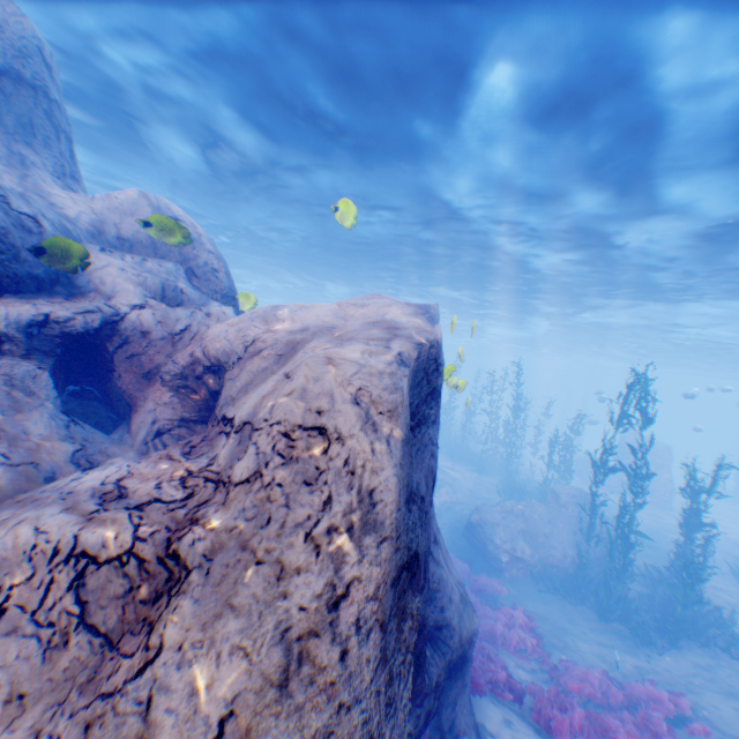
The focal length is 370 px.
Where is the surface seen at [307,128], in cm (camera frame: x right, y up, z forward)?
(-194, 758, 1163)

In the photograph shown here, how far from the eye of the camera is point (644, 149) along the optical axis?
383 inches

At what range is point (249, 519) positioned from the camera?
2729 mm

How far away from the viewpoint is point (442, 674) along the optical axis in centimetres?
473

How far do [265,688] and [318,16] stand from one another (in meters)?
10.8

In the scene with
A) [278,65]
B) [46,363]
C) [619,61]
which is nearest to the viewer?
[46,363]

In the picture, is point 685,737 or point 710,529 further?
point 710,529

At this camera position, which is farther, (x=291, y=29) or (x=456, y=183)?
(x=456, y=183)

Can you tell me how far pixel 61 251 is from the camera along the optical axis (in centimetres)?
449

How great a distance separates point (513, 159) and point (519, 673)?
1425cm

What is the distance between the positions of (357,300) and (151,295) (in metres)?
3.62

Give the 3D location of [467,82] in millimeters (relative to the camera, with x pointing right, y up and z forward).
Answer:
(2290, 6734, 8672)

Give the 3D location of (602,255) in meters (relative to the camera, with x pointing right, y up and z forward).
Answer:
(10.62, 5.19, 16.86)

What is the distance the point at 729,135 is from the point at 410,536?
12.1 m

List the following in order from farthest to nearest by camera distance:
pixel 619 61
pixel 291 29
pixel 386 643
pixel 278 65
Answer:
pixel 278 65 → pixel 291 29 → pixel 619 61 → pixel 386 643

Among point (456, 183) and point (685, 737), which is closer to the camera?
point (685, 737)

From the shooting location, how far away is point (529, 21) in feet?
22.9

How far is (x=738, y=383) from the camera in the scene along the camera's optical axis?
4875cm

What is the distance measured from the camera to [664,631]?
11227mm

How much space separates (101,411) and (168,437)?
176cm

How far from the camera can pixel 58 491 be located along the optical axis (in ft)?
11.4

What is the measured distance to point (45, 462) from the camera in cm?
409

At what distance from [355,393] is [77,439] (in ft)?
12.8
